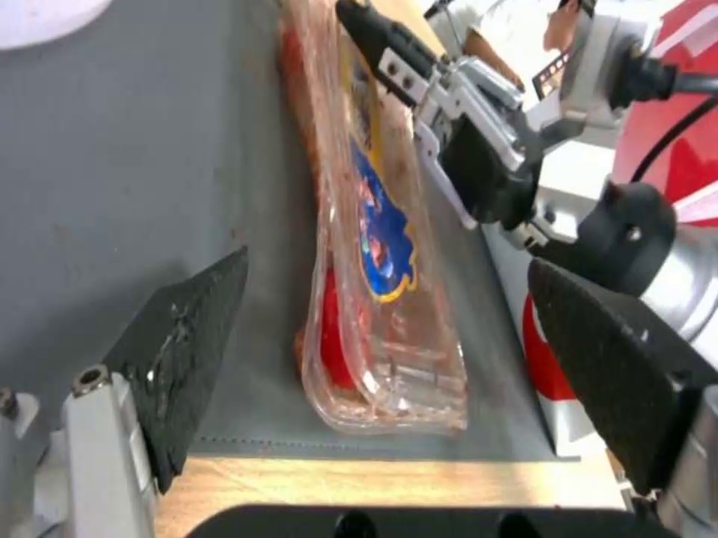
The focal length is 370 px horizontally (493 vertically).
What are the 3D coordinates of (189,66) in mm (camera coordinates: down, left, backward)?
(-72, 80, -171)

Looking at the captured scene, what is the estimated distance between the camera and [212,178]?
0.520ft

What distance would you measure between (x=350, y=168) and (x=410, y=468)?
126 mm

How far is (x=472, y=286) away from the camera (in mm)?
363

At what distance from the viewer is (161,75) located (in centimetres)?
15.6

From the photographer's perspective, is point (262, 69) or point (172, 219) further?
point (262, 69)

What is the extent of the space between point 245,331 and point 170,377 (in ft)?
0.208

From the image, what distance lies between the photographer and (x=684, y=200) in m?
0.265

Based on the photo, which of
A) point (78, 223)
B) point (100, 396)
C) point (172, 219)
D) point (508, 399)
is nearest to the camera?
point (100, 396)

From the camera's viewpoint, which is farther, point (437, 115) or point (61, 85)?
point (437, 115)

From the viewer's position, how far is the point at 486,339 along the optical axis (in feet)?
1.135

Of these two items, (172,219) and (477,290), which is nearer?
(172,219)

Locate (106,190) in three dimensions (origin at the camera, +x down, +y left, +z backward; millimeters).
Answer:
(-20, 86, -122)

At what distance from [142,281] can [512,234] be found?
0.561 feet

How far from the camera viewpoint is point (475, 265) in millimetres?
395

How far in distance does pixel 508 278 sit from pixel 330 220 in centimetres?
32.6

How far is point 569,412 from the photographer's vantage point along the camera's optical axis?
359 millimetres

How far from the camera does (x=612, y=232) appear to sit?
6.88 inches

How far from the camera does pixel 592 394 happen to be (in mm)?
94

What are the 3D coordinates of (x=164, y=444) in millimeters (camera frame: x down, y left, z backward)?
(29, 43, -80)

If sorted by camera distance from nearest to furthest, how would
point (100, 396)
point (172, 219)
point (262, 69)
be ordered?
point (100, 396) < point (172, 219) < point (262, 69)

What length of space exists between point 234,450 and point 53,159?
0.091 metres

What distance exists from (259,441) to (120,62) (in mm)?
124
